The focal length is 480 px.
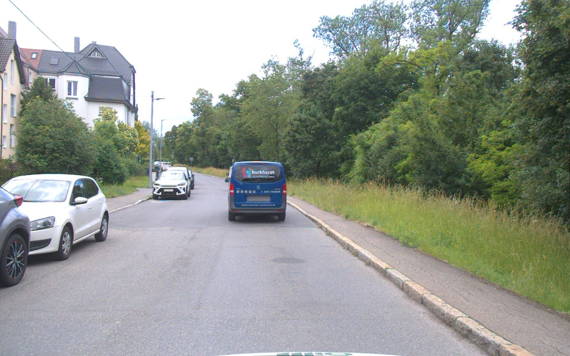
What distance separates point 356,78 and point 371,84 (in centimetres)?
132

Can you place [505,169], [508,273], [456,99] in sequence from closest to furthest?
[508,273], [505,169], [456,99]

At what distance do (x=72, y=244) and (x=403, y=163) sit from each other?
575 inches

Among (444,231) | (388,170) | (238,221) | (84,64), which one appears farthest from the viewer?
(84,64)

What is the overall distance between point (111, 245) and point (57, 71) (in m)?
58.2

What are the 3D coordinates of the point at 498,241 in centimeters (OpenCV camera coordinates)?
(379, 115, 871)

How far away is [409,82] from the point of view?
124 ft

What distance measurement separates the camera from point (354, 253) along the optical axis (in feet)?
31.5

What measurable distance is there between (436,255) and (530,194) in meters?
2.35

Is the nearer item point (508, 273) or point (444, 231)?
point (508, 273)

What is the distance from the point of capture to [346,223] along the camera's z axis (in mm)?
14202

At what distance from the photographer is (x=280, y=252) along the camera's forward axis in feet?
31.0

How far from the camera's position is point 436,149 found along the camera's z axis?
1789 centimetres

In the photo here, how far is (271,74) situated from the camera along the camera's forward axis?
56616mm

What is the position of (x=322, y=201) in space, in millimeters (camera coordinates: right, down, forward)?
(1451, 1100, 21188)

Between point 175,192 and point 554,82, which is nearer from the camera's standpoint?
point 554,82

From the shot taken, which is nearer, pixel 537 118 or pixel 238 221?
pixel 537 118

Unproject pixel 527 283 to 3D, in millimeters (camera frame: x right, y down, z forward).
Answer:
(3374, 1474, 6814)

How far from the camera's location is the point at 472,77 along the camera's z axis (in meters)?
19.6

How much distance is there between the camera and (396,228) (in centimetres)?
1261

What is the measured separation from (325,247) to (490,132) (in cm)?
956

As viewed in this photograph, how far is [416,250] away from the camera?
384 inches

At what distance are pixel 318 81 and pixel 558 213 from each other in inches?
1322
